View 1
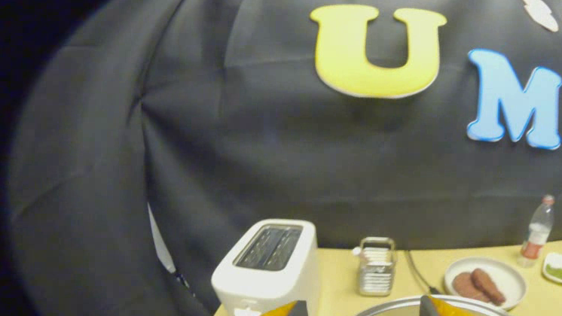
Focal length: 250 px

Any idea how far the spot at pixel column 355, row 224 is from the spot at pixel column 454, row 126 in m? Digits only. 0.404
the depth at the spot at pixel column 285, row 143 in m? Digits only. 0.600
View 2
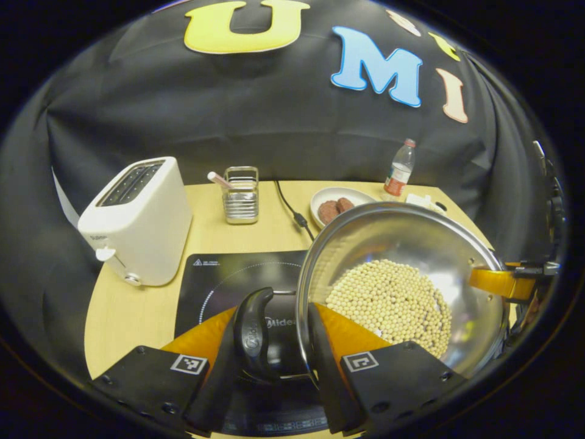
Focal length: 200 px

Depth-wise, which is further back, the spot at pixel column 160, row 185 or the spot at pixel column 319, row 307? spot at pixel column 160, row 185
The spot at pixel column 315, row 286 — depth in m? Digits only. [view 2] 0.180
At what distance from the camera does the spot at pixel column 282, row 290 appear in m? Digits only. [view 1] 0.285
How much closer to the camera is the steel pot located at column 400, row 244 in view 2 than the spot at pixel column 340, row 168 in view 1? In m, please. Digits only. 0.338
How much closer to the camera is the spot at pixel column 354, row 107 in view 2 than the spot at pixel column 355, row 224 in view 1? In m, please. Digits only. 0.120
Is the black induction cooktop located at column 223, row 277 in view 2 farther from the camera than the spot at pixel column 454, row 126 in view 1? No
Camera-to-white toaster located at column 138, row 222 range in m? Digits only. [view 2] 0.206
